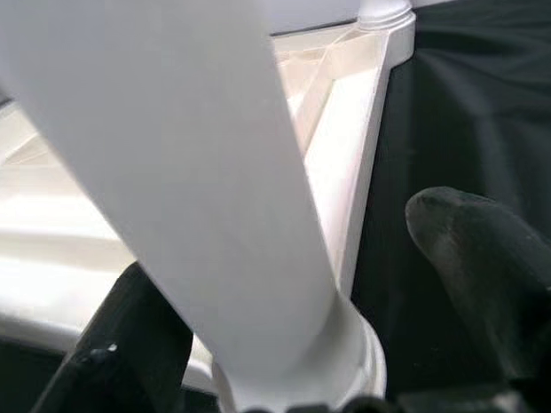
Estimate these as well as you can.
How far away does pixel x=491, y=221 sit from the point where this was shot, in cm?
7.3 cm.
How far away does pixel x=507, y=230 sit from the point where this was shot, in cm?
7.0 cm.
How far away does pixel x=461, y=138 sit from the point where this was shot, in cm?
25.9 cm.
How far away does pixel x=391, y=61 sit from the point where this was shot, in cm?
38.9 cm.
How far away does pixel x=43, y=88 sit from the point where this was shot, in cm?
4.9 cm.
